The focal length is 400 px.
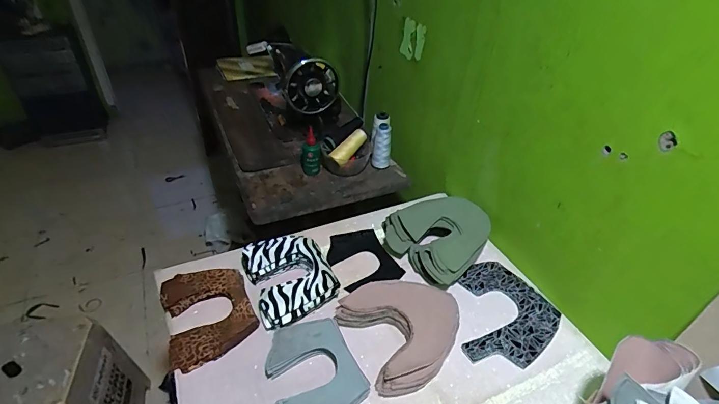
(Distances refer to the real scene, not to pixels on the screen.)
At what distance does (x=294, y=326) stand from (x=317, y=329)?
0.125 feet

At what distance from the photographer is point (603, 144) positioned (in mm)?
547

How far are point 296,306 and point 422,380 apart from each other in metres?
0.218

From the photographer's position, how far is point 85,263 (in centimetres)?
162.9

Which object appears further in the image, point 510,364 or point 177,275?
point 177,275

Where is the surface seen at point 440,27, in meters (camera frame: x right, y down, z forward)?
(0.167, -0.359, 0.824)

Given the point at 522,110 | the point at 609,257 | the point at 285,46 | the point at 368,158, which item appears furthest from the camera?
the point at 285,46

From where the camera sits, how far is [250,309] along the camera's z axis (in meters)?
0.647

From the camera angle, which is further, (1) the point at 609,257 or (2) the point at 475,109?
(2) the point at 475,109

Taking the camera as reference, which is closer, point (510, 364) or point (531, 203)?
point (510, 364)

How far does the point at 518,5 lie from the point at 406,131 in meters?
0.455

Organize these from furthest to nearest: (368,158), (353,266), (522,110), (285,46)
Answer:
1. (285,46)
2. (368,158)
3. (353,266)
4. (522,110)

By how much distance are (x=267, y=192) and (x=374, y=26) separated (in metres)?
0.479

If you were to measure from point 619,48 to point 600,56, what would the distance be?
0.026 m

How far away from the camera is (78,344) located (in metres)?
0.929

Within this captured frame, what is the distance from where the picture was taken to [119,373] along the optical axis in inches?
42.59

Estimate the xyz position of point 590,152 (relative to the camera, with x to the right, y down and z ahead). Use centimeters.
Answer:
(32.7, -7.0, 56.8)

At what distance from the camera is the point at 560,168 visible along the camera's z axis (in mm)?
621

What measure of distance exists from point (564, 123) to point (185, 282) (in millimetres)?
653

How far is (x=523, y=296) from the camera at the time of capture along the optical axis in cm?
69.2

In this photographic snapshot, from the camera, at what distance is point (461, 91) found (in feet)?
2.578

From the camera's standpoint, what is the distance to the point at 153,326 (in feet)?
4.608

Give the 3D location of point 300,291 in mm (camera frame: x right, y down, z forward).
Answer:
(-95, 145, 650)
